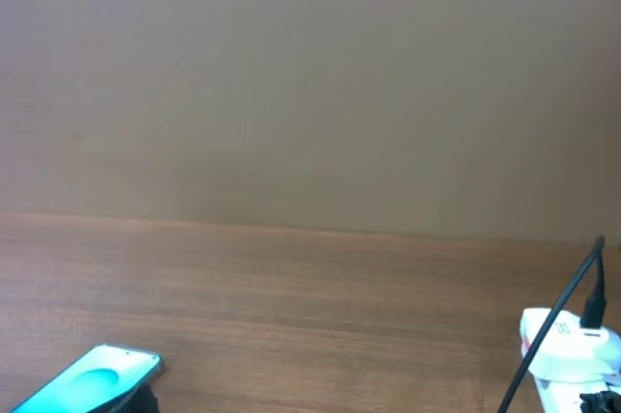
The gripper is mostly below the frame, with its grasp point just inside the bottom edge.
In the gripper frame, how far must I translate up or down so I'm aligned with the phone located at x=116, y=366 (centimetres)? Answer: Down by 16.8 centimetres
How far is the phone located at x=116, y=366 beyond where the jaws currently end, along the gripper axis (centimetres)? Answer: 21.6 centimetres
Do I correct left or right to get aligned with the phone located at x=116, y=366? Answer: Left
